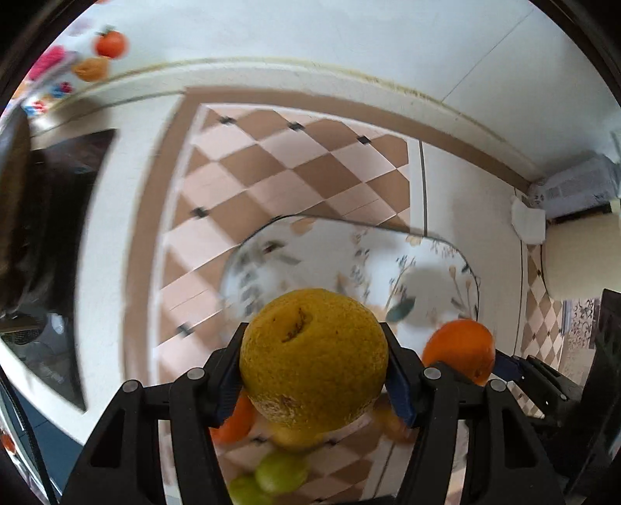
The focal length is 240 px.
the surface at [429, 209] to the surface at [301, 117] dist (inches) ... 7.4
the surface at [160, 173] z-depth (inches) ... 8.4
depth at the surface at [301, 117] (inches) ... 9.6
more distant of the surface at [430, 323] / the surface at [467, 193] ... surface at [467, 193]
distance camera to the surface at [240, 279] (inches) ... 7.8
